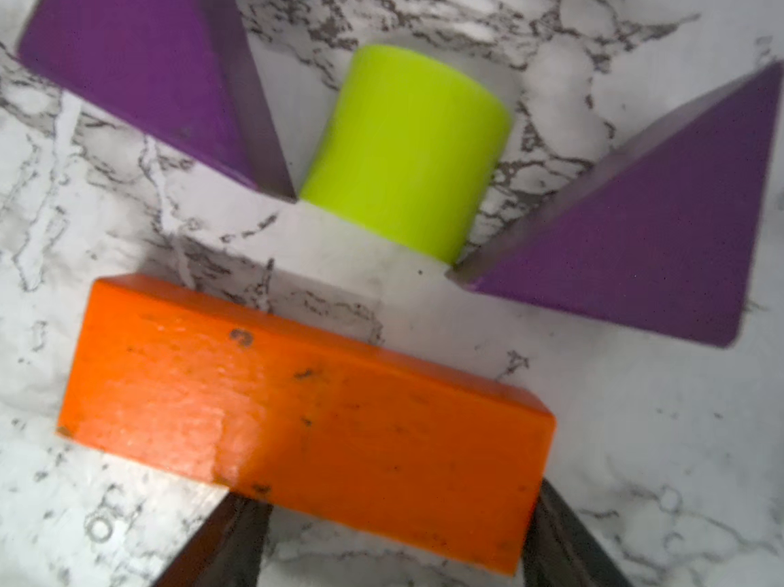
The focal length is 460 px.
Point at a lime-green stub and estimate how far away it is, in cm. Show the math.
Position in the image: (406, 145)
Edges: (332, 117), (490, 181)
Size in the image = √((490 - 332)² + (181 - 117)²) = 170 px
Real size ≈ 3.2 cm
Distance = focal length · real size / size in the image = 460 · 3.2 / 170 = 8.7 cm
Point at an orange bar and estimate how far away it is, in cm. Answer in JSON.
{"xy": [307, 414], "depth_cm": 8.2}
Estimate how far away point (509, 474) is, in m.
0.08
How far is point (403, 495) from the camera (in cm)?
8.2
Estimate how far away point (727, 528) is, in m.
0.10
